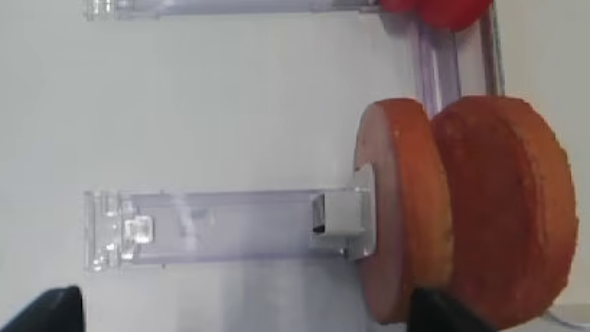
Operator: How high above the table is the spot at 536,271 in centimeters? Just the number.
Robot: 8.7
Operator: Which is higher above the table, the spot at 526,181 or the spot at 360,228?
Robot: spot at 526,181
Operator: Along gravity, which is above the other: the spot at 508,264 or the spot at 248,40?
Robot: spot at 508,264
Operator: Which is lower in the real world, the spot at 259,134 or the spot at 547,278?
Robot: spot at 259,134
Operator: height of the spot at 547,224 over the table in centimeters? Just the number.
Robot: 9.6
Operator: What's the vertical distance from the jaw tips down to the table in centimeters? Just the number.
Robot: 22.0
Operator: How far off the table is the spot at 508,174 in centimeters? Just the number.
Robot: 8.5
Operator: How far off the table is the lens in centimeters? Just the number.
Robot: 34.4
